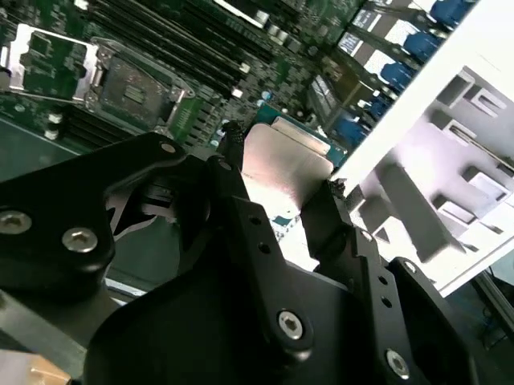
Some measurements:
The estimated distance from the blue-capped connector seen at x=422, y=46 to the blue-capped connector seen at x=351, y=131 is 2.4 inches.
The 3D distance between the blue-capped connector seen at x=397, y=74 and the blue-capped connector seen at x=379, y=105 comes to 0.8 inches.
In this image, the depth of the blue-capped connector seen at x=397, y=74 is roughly 7.3 inches.
